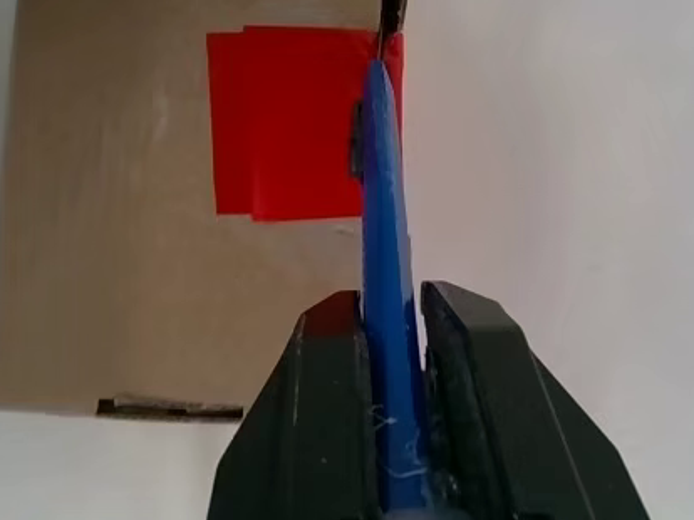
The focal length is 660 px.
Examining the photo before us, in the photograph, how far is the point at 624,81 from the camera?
22.2cm

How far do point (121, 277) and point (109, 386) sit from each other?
0.079ft

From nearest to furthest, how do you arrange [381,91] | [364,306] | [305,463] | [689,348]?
[305,463] → [364,306] → [381,91] → [689,348]

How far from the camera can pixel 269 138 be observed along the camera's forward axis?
14.7cm

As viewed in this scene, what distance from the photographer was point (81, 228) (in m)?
0.15

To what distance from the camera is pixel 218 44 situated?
0.15 meters

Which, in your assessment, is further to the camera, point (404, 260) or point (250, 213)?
point (250, 213)

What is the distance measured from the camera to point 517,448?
0.06m

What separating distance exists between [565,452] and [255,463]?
0.03 metres

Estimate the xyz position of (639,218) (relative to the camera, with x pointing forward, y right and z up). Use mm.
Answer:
(220, 98, 14)

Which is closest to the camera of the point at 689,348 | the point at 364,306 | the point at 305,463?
the point at 305,463

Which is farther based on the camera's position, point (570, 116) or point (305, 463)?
point (570, 116)

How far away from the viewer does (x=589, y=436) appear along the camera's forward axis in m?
0.07

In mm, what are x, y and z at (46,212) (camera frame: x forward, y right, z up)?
(146, -66, 11)

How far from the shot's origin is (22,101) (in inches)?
5.72

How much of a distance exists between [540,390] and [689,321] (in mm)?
178

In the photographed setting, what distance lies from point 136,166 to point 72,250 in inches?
0.91

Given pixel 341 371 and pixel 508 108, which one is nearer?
pixel 341 371

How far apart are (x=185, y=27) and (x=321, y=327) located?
0.325 ft

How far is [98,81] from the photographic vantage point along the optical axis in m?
0.15

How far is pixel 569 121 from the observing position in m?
0.22

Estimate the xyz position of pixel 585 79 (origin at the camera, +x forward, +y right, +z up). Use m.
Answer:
(0.221, 0.081, 0.061)
